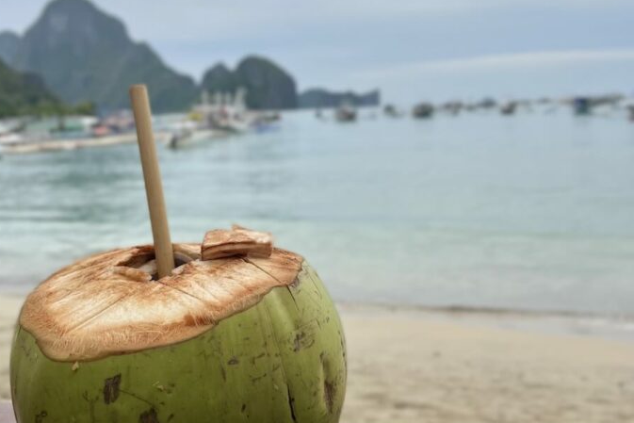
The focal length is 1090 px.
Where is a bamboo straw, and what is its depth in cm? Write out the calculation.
Location: (153, 178)
Edges: (138, 84), (166, 273)
Size in pixels = √((166 - 138)² + (273 - 84)²) = 191 px
Actual size ≈ 11.4 cm
Depth = focal length × actual size / size in pixels = 1090 × 11.4 / 191 = 65.1 cm
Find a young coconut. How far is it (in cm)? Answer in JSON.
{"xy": [177, 374], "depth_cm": 58.0}
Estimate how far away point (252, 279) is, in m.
0.62
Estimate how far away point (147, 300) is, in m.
0.60
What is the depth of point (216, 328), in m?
0.59
